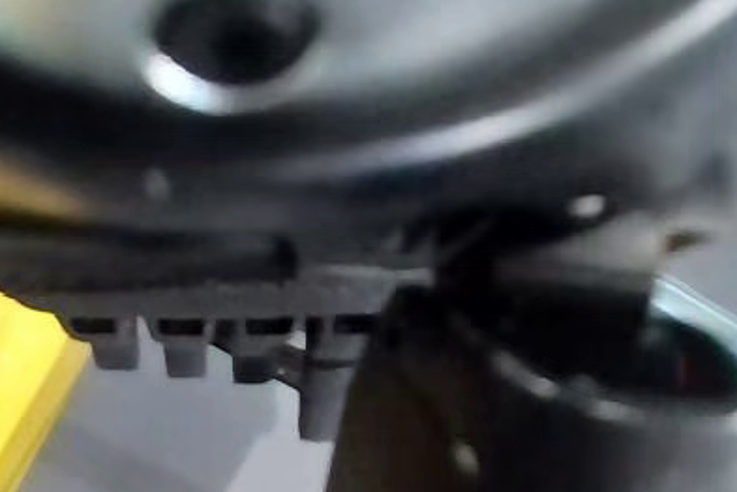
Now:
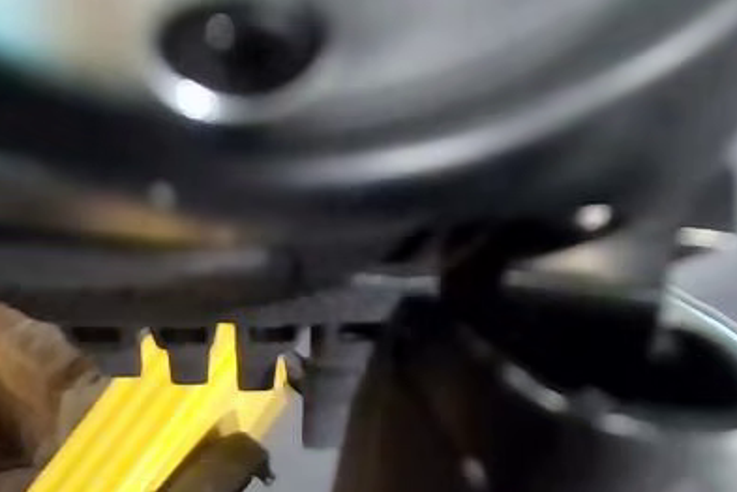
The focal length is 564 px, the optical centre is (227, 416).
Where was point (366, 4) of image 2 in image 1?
moved
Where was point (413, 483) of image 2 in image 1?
on the gripper
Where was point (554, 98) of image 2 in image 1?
moved
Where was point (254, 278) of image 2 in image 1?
on the gripper
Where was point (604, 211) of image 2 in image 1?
moved
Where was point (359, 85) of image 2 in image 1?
moved
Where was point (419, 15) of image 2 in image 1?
moved
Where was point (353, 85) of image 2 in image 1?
moved
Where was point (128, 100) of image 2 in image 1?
moved
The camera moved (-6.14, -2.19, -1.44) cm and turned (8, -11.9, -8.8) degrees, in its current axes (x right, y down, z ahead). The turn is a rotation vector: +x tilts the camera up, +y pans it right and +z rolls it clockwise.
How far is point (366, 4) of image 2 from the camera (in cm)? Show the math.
Same point in image 1: it moved, so can't triangulate
Depth by eye ~ 4.0 cm
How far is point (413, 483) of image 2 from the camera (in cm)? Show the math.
Same point in image 1: it moves with the camera, so can't triangulate
Depth by eye ~ 5.0 cm
